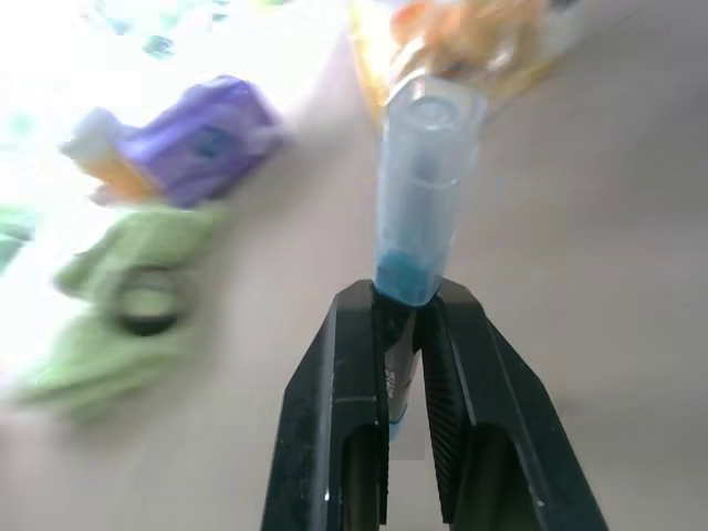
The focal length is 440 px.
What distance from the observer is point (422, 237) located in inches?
2.84

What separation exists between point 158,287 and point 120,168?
179mm

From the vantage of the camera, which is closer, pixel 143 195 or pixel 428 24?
pixel 428 24

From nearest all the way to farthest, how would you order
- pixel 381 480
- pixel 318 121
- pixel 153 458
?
pixel 381 480, pixel 153 458, pixel 318 121

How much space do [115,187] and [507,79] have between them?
14.36 inches

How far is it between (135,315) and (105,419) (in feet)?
0.215

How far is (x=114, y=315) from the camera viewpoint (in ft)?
0.872

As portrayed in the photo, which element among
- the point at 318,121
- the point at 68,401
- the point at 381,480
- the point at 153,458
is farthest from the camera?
the point at 318,121

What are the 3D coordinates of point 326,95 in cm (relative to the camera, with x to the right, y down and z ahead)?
(-2.5, -15.4, 39.0)

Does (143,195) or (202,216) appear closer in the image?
(202,216)

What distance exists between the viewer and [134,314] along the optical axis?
0.884ft

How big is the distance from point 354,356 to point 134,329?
0.796 feet

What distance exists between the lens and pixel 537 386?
65mm

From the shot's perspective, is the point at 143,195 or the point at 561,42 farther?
the point at 143,195

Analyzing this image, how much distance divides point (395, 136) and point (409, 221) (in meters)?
0.014

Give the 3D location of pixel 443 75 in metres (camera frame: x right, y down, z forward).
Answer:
(0.062, -0.136, 0.308)

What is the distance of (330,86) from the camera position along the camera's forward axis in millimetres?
397

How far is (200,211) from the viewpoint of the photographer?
337mm

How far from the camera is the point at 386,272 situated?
0.254 feet

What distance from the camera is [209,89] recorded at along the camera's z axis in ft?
1.133

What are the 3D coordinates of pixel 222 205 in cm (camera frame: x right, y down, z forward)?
(-10.7, -5.1, 35.5)

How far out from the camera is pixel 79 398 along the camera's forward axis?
0.924 ft
